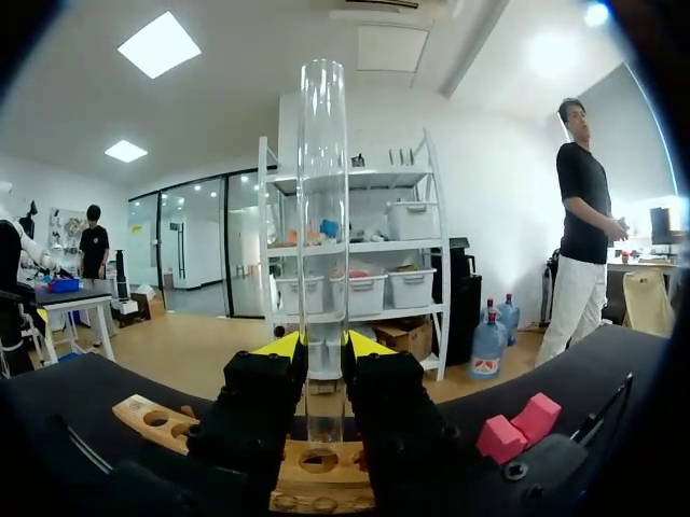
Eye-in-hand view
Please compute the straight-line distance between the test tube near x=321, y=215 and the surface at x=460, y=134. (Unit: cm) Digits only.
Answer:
230.4
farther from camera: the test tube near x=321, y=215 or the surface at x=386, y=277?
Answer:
surface at x=386, y=277
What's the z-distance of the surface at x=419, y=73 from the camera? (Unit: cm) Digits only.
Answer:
151.0
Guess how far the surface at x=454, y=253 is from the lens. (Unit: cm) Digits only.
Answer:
165.6
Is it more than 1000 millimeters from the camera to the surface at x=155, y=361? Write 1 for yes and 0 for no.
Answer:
1
